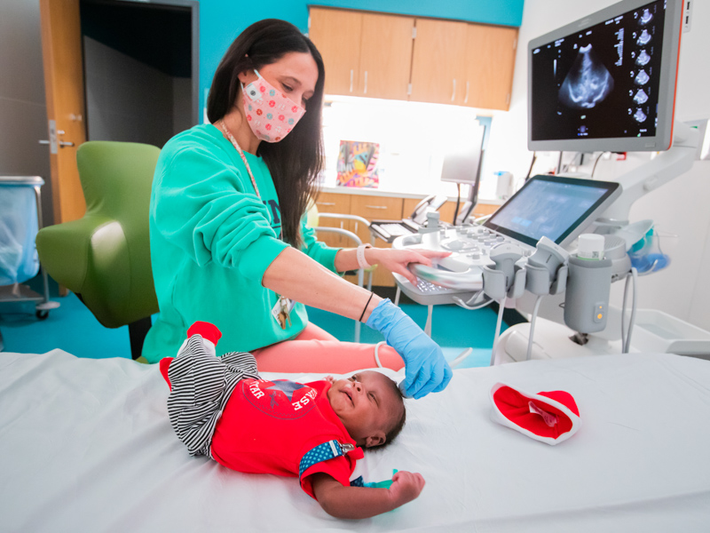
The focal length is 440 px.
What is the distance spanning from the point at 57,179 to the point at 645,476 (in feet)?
11.5

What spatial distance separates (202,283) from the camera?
1070 mm

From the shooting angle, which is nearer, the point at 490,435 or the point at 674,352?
the point at 490,435

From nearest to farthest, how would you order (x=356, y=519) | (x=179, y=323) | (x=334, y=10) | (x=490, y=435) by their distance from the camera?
(x=356, y=519)
(x=490, y=435)
(x=179, y=323)
(x=334, y=10)

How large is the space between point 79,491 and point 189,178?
600 millimetres

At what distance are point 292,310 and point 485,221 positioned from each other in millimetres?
747

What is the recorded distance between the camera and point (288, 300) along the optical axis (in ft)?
4.18

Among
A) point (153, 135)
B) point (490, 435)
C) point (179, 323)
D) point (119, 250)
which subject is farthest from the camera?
point (153, 135)

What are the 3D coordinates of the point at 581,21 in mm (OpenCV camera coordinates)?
(643, -694, 1234)

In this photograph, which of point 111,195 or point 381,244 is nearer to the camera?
point 111,195

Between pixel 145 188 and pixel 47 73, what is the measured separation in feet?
7.35

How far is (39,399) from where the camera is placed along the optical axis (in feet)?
2.90

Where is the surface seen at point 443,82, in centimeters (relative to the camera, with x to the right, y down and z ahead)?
(70, -145, 343)

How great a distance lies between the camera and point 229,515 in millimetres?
657

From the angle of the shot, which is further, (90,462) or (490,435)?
(490,435)

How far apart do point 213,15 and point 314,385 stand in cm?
361

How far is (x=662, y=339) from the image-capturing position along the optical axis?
125 centimetres

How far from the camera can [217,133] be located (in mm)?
1118

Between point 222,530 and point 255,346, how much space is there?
0.55 metres

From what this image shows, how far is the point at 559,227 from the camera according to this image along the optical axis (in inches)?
46.3

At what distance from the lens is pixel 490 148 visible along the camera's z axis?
386cm

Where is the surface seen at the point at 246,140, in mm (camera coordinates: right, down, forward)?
(-305, -353, 1222)

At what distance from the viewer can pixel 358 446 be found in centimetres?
87
